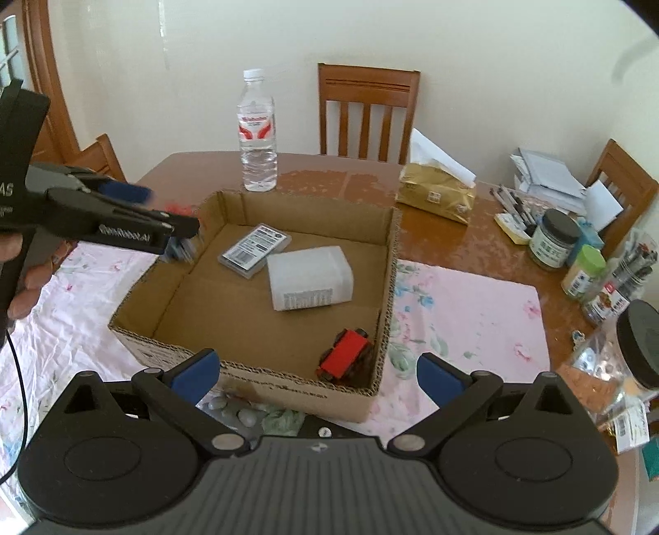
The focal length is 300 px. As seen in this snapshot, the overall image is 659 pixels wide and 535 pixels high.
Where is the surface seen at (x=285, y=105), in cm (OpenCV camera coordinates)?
(-14.2, -74.7, 113.8)

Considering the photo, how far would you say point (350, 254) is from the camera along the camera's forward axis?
398 millimetres

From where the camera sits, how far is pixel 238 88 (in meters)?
1.105

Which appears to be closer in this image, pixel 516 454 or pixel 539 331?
pixel 516 454

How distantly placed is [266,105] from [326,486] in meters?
0.499

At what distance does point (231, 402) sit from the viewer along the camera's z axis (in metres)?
0.249

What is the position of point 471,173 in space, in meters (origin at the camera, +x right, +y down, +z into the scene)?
(0.219, -0.157, 0.385)

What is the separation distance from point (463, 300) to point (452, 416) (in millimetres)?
327

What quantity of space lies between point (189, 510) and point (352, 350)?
21.7 centimetres

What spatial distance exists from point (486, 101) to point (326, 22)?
2.256 feet

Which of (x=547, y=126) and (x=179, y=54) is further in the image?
(x=179, y=54)

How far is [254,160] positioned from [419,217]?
0.962ft

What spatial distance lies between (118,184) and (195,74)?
125.2cm

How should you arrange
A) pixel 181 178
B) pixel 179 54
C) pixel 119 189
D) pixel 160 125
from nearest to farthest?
pixel 119 189 → pixel 181 178 → pixel 179 54 → pixel 160 125

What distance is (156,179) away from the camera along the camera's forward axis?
1.953 ft

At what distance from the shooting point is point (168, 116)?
4.110 ft

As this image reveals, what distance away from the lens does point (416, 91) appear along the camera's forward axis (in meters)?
0.940

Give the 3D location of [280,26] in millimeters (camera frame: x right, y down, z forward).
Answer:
(-150, -994, 878)

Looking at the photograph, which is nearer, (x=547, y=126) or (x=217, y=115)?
(x=547, y=126)

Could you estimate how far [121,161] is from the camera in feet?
4.952

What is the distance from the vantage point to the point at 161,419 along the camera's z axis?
0.217 feet

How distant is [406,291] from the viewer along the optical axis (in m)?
0.369

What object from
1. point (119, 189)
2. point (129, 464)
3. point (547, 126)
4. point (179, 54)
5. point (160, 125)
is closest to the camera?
point (129, 464)
